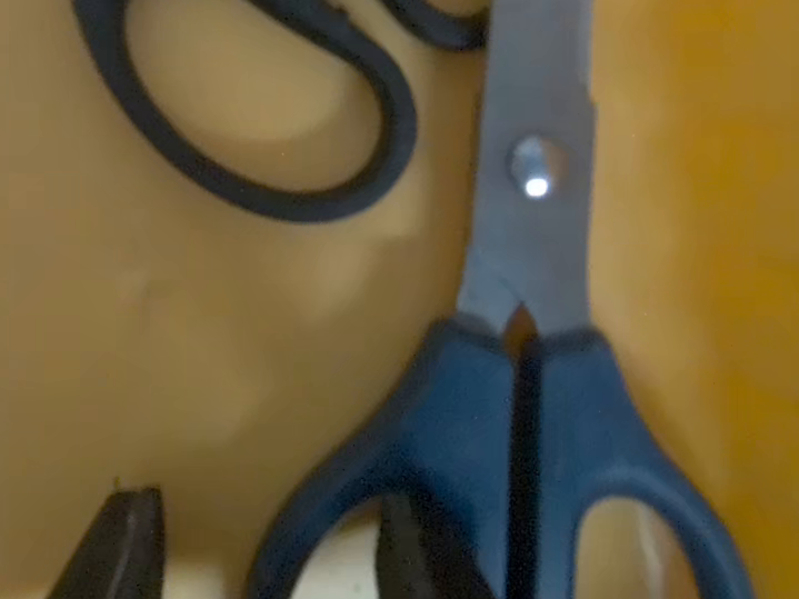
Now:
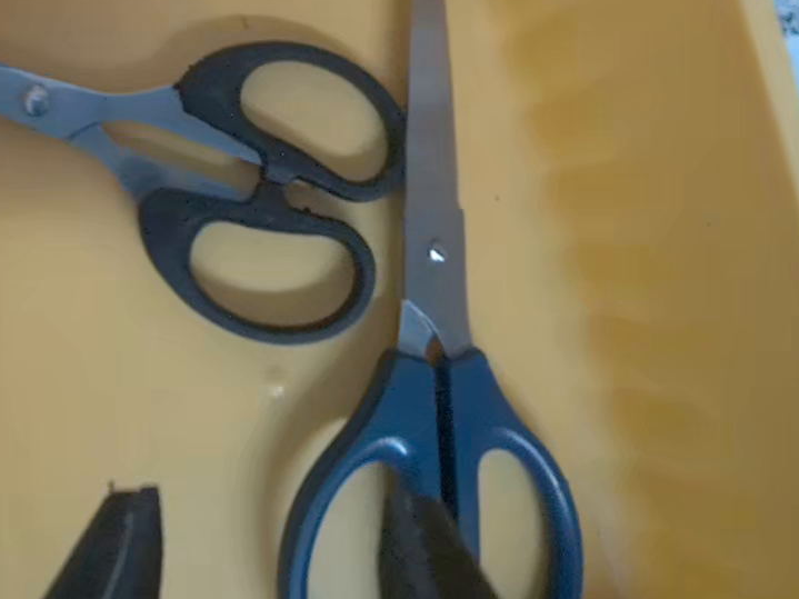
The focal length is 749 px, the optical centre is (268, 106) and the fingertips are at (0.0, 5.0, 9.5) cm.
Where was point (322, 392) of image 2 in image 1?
[305, 325]
